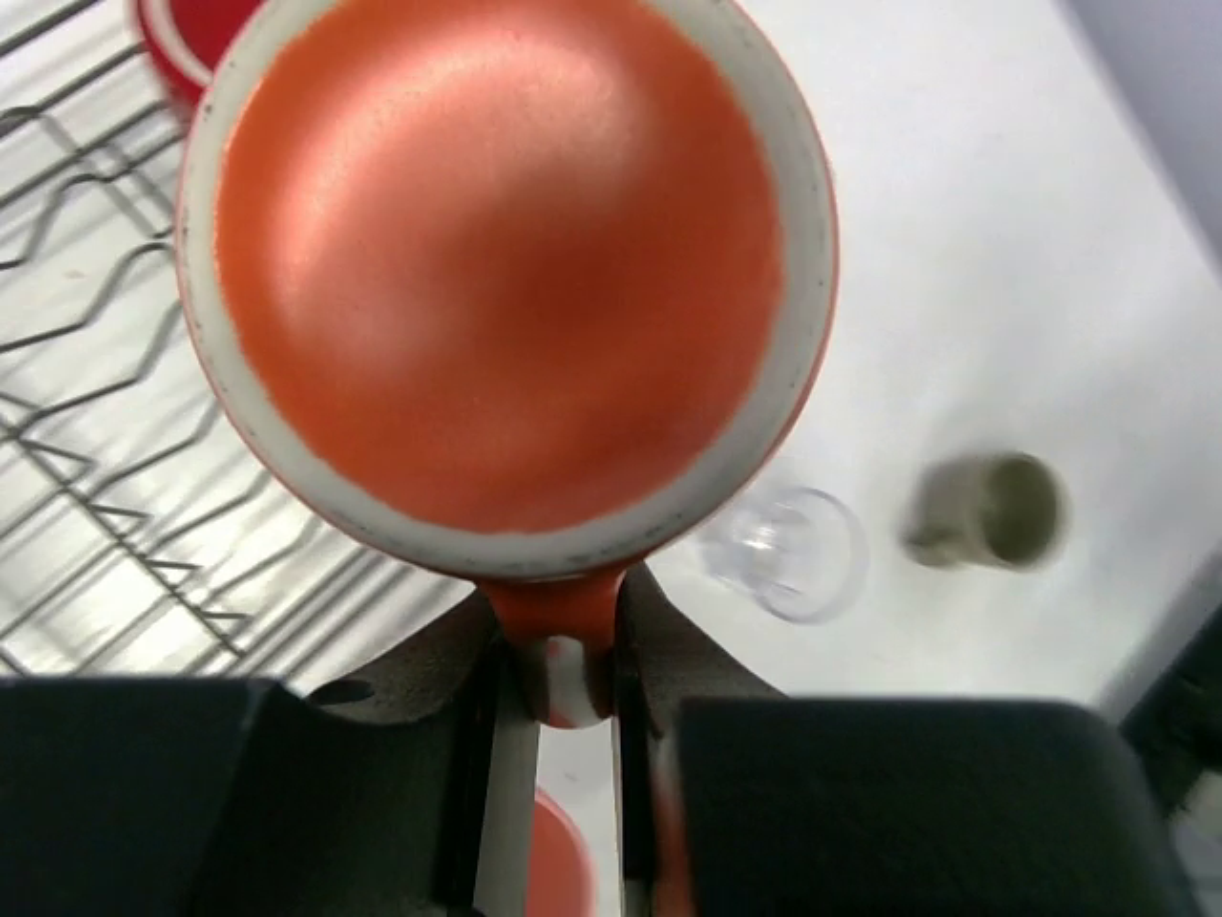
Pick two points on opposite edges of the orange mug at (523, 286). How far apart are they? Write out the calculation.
True size ~ 6.6 cm
Endpoints: (212, 86), (774, 447)
Size in the image = sqrt((774 - 212)**2 + (447 - 86)**2) = 668 px
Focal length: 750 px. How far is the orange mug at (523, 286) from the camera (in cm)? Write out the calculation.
Depth = focal length * true size / size in the image = 750 * 6.6 / 668 = 7.4 cm
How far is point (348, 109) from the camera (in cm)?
7.3
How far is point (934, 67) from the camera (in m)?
0.479
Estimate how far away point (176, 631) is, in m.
0.334
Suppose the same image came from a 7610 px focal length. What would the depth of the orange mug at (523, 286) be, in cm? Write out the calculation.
Depth = focal length * true size / size in the image = 7610 * 6.6 / 668 = 75.2 cm
